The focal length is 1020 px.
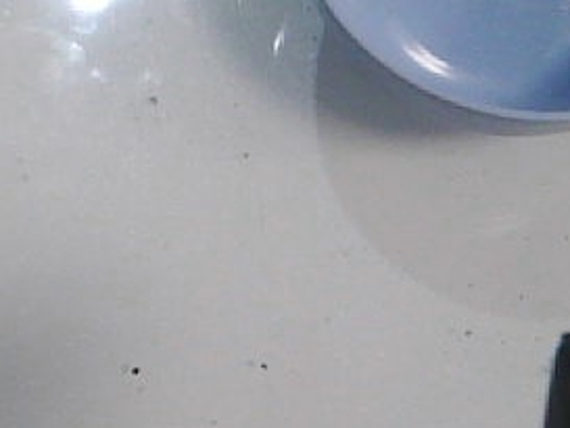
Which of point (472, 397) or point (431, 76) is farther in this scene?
point (431, 76)

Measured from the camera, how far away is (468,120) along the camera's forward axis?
29.7cm

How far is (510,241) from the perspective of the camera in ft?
1.067

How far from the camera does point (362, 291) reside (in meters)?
0.317

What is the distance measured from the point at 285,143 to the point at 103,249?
67 millimetres

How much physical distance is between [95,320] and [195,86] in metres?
0.083

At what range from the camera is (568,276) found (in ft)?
1.059

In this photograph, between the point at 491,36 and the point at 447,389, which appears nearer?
the point at 447,389

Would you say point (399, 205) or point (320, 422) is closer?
point (320, 422)

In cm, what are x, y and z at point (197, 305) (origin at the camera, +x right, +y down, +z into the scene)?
(-2.7, 2.8, 31.2)

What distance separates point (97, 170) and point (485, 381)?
136mm

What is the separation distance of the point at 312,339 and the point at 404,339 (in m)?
0.028

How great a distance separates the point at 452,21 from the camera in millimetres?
345

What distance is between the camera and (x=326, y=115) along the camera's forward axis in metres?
0.335

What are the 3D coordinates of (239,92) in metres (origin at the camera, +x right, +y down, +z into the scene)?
(-0.015, -0.040, 0.335)

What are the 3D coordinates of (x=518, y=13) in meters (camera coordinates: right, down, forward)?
(0.079, -0.068, 0.346)

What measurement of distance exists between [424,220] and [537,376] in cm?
5.7

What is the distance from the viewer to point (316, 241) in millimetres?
321

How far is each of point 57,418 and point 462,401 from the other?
0.119m

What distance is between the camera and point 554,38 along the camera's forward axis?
344 mm

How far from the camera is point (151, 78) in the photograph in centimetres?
33.5
